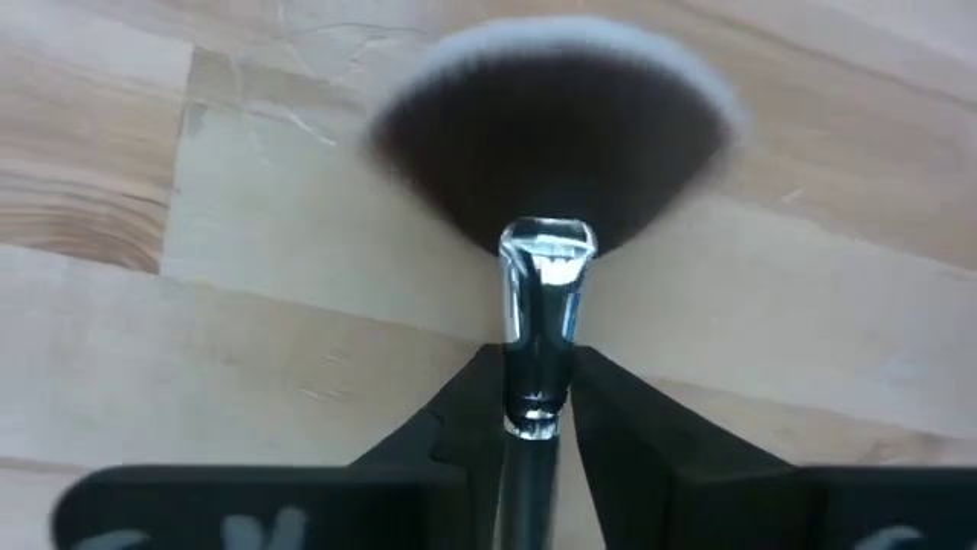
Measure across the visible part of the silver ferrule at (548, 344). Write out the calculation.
Physical span ≈ 4.3 cm
Edges: (548, 219), (548, 439)
Span in pixels = 439 − 219 = 220 px
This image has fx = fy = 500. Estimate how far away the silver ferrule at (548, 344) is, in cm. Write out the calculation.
Distance from the camera = focal length × physical span / span in pixels = 500 × 4.3 / 220 = 9.8 cm
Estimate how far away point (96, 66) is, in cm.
8.5
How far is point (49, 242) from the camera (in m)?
0.09
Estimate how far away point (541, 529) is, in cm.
10.7
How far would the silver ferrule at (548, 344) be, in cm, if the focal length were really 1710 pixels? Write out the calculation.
Distance from the camera = focal length × physical span / span in pixels = 1710 × 4.3 / 220 = 33.4 cm
